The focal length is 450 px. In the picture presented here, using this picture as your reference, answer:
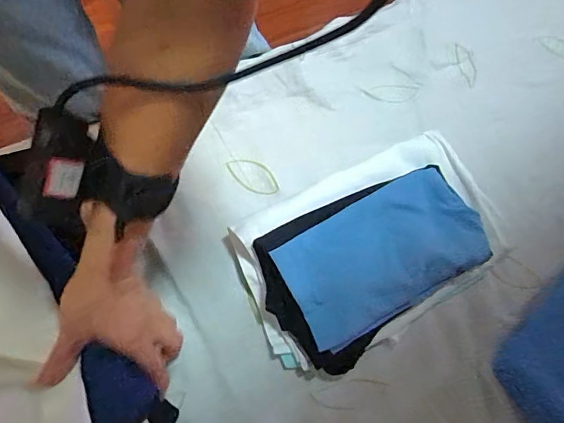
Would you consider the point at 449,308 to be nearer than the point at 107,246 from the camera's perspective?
No

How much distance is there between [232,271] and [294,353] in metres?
0.120

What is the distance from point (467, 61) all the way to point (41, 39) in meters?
0.590

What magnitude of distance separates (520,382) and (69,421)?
0.456m

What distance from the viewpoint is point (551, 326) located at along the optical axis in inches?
20.78

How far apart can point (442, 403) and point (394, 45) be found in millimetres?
516

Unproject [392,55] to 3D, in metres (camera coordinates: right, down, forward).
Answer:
(0.172, -0.244, 0.698)

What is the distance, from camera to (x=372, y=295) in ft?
1.585

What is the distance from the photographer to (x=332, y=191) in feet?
1.800

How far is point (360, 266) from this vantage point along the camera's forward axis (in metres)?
0.489

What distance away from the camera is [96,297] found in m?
0.329

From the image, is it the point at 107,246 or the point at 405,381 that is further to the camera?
the point at 405,381

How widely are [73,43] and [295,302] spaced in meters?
0.371

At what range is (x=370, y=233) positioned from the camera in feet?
1.636

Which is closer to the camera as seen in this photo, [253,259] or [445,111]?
[253,259]

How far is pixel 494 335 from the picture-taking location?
1.722 ft

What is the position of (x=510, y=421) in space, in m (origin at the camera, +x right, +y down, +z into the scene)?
(0.250, 0.230, 0.489)

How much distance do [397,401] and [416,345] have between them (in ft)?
0.222

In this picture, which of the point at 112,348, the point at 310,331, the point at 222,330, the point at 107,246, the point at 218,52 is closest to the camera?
the point at 218,52

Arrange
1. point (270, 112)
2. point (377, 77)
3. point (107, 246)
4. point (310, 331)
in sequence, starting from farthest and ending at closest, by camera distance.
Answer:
point (377, 77), point (270, 112), point (310, 331), point (107, 246)

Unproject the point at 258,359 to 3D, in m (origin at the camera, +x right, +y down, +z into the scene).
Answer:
(-0.026, 0.164, 0.495)

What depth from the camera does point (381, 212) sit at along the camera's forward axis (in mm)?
505

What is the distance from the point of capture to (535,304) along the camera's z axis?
1.808 ft
